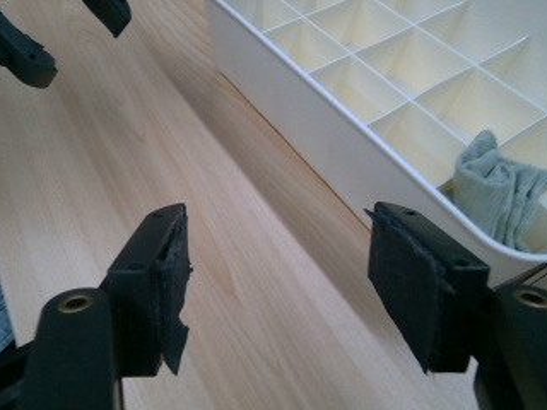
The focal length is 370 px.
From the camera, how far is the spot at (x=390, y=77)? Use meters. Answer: 0.323 m
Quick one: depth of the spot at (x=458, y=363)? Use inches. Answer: 2.9 in
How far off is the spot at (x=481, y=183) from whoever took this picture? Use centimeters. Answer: 19.3 cm
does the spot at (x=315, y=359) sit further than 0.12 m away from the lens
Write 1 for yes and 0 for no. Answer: 1
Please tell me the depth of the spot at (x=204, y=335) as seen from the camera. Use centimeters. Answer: 21.1 cm
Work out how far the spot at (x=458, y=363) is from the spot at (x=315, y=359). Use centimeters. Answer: 14.4 cm
